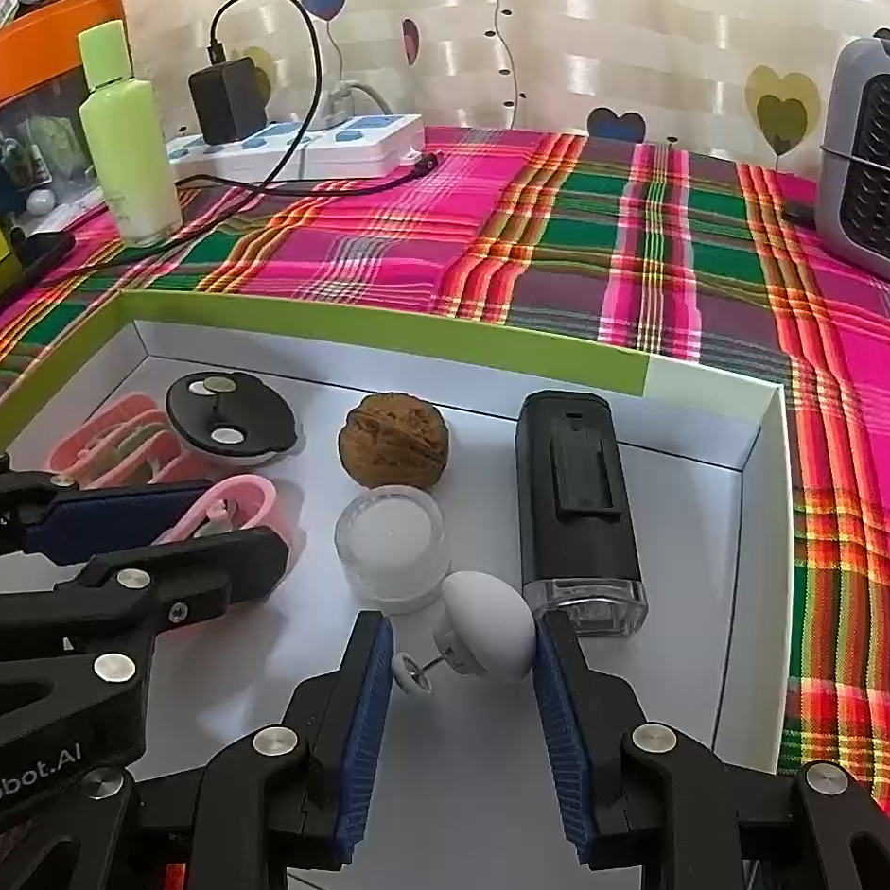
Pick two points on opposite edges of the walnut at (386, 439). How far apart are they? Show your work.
Actual size ≈ 2.9 cm
Edge pixels: (339, 438), (447, 442)
Size in pixels = sqrt((447 - 339)^2 + (442 - 438)^2) = 108 px
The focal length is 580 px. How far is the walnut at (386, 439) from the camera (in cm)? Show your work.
Distance from the camera = focal length * actual size / size in pixels = 580 * 2.9 / 108 = 15.6 cm
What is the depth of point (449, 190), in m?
0.313
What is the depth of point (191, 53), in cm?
42.4
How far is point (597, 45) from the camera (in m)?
0.342
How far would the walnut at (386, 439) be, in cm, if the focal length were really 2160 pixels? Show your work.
Distance from the camera = focal length * actual size / size in pixels = 2160 * 2.9 / 108 = 58.0 cm
